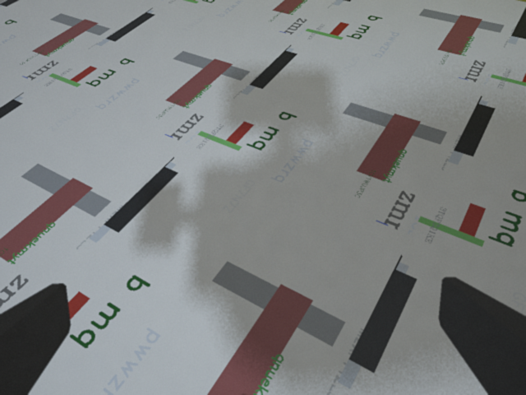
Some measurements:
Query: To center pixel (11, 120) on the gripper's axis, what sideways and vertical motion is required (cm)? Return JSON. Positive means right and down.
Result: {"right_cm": -19, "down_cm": -3}
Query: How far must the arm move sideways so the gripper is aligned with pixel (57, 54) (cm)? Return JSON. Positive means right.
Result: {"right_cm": -18}
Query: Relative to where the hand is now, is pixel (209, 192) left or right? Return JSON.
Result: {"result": "left"}
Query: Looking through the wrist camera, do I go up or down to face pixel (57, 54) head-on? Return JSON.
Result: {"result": "up"}
